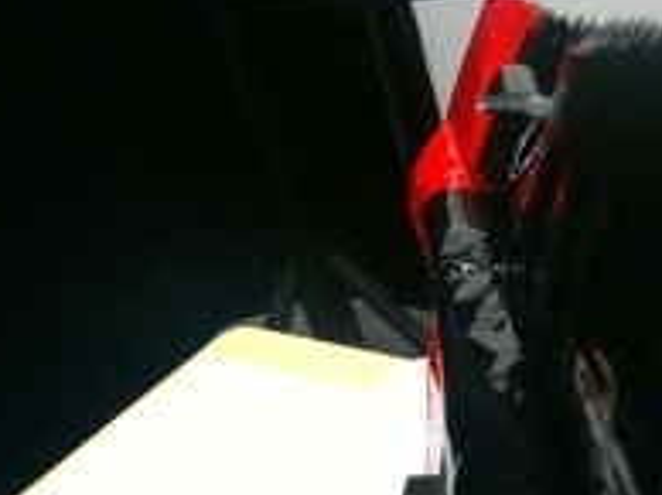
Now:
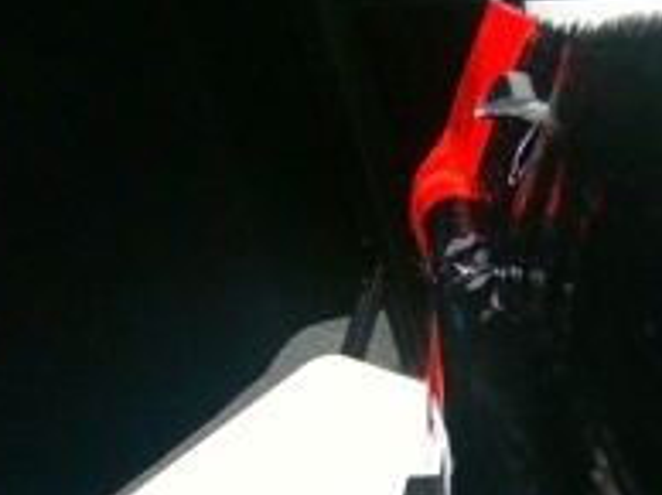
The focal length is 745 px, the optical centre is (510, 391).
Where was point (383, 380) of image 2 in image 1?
[285, 346]
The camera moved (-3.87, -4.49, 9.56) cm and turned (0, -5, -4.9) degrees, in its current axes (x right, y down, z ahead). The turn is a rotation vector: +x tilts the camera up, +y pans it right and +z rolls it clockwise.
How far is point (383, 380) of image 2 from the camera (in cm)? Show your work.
Same point in image 1: (285, 346)
Lens distortion: small
Corrected for the turn = (285, 346) rotated by (0, 5, 4.9) degrees = (359, 331)
Parallax in y = 331 - 380 = -49 px
Pixels from centre = 331 - 391 = -60 px
Depth = (focal length * move down - pixels from centre * move ahead) / parallax = (745 * (-4.49) - (-60) * 9.56) / (-49) = (-3345.05 - (-573.6)) / (-49) = -2771.45 / (-49) = 56.6 cm
